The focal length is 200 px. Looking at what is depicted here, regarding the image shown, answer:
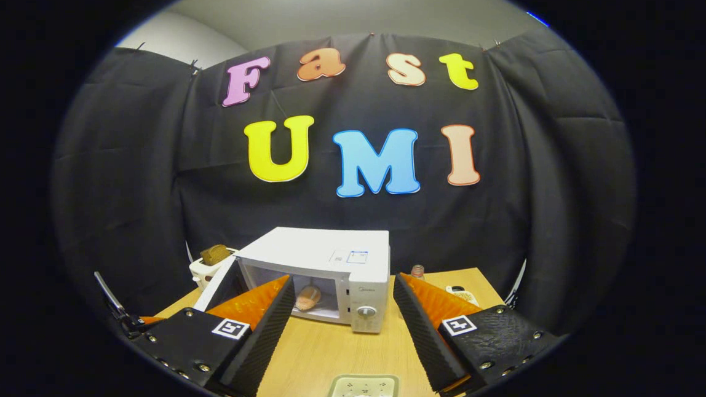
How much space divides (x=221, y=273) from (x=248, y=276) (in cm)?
9.3

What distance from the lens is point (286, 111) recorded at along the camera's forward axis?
2.517 feet

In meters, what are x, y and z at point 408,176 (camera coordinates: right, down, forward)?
(0.230, -0.101, 0.789)

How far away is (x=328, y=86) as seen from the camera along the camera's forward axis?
74.7 cm

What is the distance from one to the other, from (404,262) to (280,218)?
59.9cm

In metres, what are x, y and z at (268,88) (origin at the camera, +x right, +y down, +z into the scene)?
(-0.396, -0.599, 0.748)

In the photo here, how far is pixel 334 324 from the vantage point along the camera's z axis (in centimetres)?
45.3

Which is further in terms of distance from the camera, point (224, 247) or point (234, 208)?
point (234, 208)

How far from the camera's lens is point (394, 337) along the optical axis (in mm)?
397

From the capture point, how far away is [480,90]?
700 mm

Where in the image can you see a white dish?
(364, 392)

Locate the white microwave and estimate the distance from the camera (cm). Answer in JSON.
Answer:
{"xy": [328, 259], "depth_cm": 44.8}

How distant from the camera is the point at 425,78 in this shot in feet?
2.38

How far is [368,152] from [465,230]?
584 millimetres

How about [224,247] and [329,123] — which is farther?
[329,123]

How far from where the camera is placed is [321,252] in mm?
488

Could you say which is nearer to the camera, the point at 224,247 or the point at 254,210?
the point at 224,247

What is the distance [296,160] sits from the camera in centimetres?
79.1

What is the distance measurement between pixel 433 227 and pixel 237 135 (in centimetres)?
100.9
